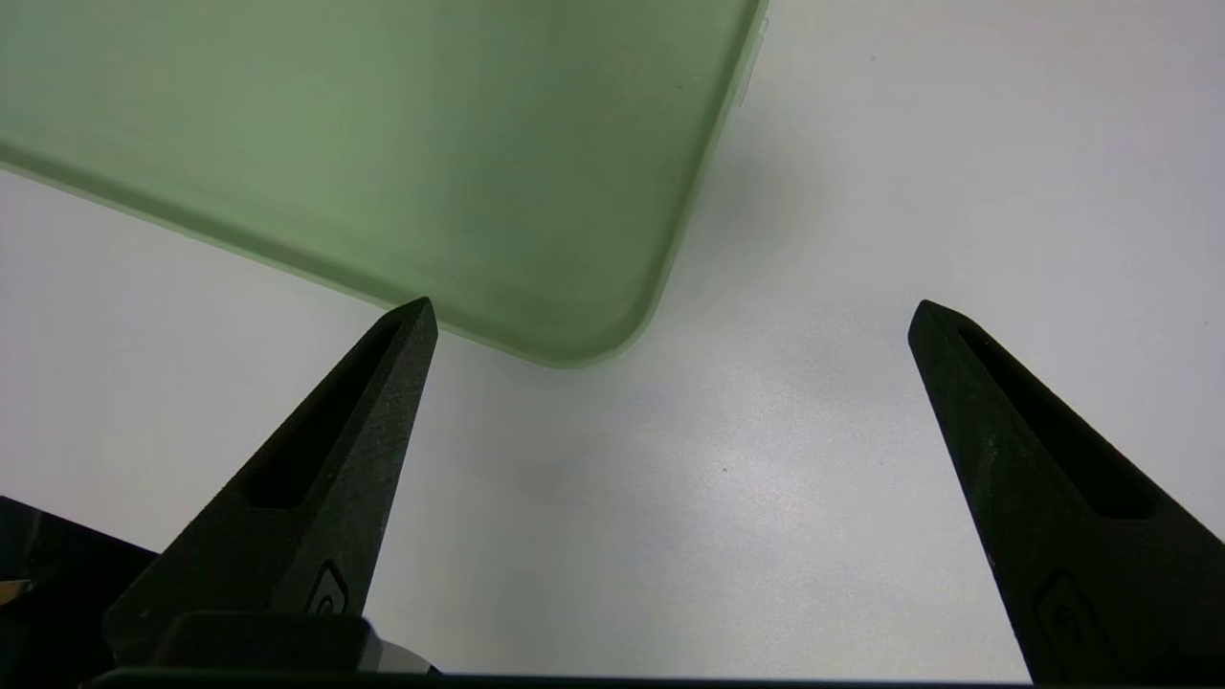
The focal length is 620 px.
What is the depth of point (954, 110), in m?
0.217
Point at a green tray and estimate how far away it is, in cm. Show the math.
Pixel: (431, 143)
Edge pixels: (50, 183), (699, 183)
Size in the image = 699 - 50 = 649 px
Physical size ≈ 25.3 cm
Depth = focal length * physical size / size in the image = 620 * 25.3 / 649 = 24.2 cm
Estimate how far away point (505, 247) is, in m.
0.235
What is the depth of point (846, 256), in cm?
22.8
